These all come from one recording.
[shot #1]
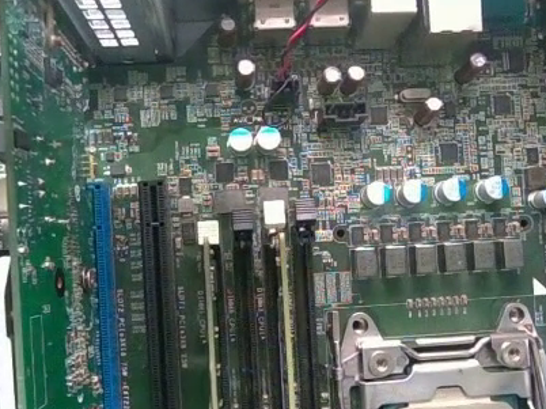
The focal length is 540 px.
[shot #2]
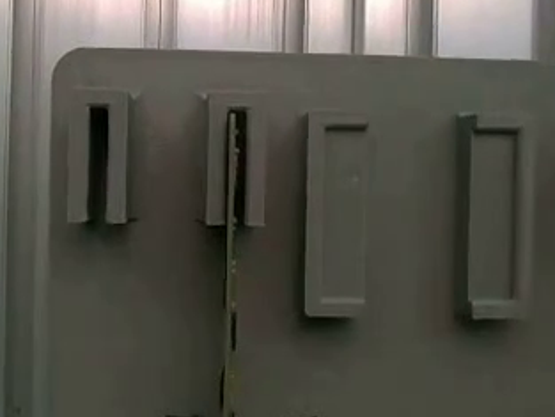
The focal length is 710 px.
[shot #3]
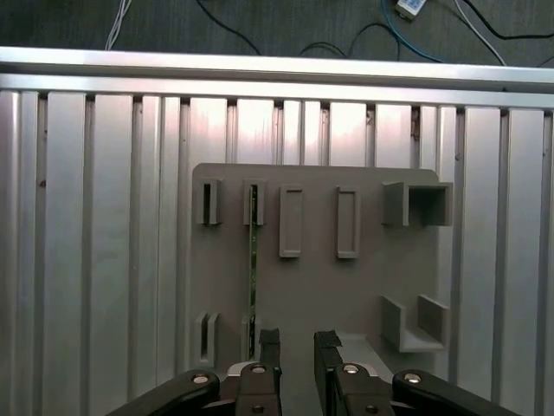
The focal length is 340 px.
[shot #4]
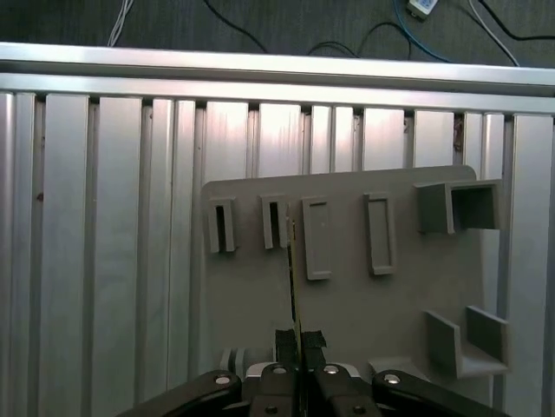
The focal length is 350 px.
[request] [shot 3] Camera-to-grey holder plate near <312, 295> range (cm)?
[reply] 28.6
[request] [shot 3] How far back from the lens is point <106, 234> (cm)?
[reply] 28.7
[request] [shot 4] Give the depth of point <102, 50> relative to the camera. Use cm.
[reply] 25.2
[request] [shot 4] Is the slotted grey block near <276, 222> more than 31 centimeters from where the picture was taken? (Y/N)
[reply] N
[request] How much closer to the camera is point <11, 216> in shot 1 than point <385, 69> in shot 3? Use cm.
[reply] 18.0
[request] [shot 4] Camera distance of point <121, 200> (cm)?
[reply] 25.6
